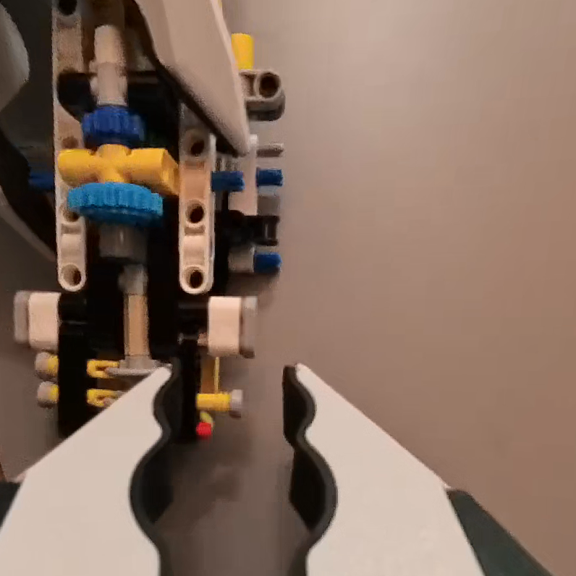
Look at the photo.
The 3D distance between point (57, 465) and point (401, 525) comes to 5.6 cm.
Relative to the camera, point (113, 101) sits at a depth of 14.0 cm.
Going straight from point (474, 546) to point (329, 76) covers 16.7 cm.
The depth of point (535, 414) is 17.3 cm.
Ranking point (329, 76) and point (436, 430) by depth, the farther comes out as point (329, 76).
